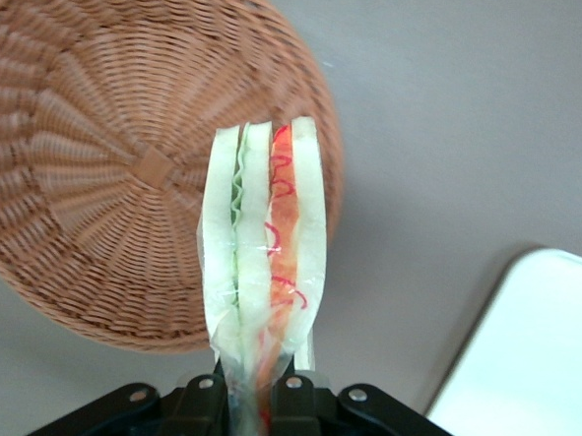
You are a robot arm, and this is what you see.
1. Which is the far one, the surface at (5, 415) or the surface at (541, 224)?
Of the surface at (5, 415) and the surface at (541, 224), the one sitting further away is the surface at (5, 415).
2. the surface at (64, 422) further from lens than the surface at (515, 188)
nope
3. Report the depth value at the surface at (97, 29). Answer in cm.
Relative to the camera, the surface at (97, 29) sits at a depth of 28.7 centimeters.
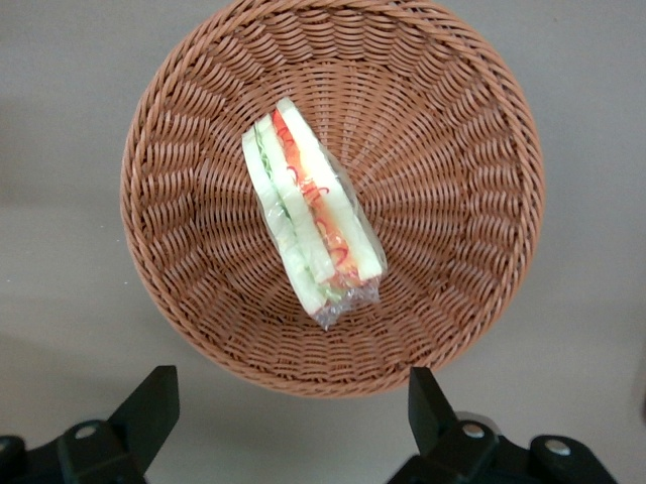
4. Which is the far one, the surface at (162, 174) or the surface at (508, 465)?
Of the surface at (162, 174) and the surface at (508, 465), the one sitting further away is the surface at (162, 174).
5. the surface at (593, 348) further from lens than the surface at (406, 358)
yep
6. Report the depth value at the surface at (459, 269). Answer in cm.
Relative to the camera, the surface at (459, 269) sits at a depth of 31.4 centimeters.
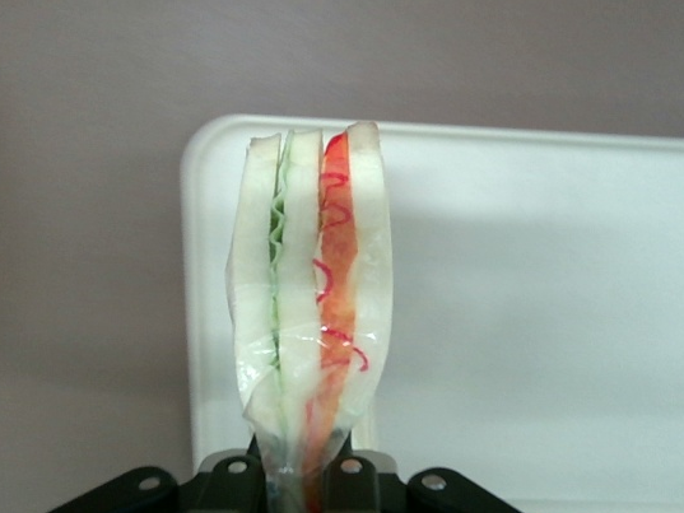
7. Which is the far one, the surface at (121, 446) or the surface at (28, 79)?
Of the surface at (121, 446) and the surface at (28, 79), the one sitting further away is the surface at (121, 446).
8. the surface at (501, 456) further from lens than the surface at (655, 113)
yep
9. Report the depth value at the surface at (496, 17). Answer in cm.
Relative to the camera, the surface at (496, 17) sits at a depth of 26.5 centimeters.
